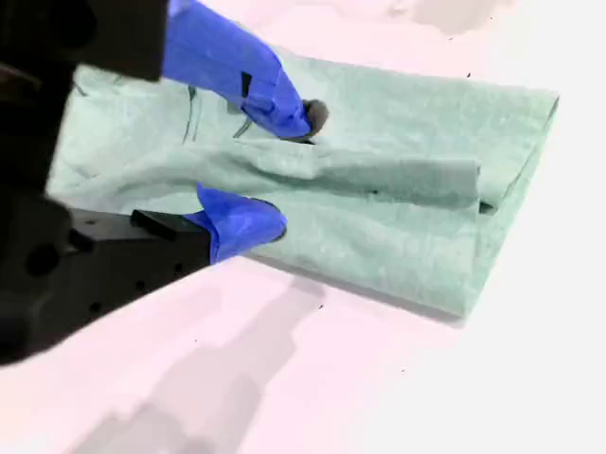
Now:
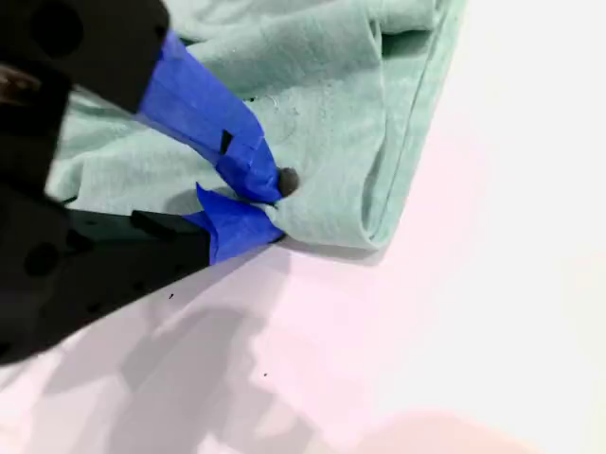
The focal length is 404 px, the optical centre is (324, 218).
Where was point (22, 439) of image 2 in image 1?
[123, 418]
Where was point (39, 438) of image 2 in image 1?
[142, 418]
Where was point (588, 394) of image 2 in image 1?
out of view
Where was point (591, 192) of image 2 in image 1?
out of view
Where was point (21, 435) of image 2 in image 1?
[122, 415]
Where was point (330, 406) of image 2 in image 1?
[418, 407]
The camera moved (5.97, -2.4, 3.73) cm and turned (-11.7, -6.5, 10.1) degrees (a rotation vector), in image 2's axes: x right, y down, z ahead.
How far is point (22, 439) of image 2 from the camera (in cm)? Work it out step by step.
In image 1: (123, 418)
Lens distortion: too large to triangulate
Depth ≈ 14.4 cm
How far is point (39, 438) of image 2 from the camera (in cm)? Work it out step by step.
In image 1: (142, 418)
Lens distortion: too large to triangulate
Depth ≈ 14.3 cm
